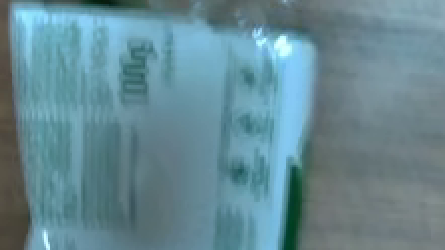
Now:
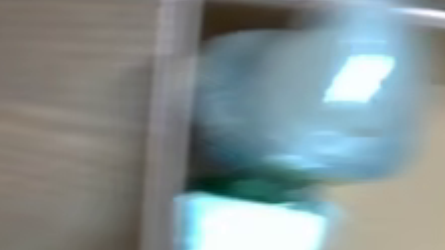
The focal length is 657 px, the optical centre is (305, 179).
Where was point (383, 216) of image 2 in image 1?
out of view
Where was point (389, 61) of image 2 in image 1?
out of view
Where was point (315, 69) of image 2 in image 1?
out of view
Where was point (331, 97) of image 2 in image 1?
out of view
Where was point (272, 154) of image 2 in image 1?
out of view
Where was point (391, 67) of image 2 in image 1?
out of view
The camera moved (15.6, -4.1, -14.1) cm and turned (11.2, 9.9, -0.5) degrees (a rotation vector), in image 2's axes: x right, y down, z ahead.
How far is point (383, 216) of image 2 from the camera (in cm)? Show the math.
Match in image 1: out of view, so can't triangulate
Estimated depth ~ 33.6 cm
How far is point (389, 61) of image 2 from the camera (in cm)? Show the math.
Match in image 1: out of view, so can't triangulate
Estimated depth ~ 18.3 cm
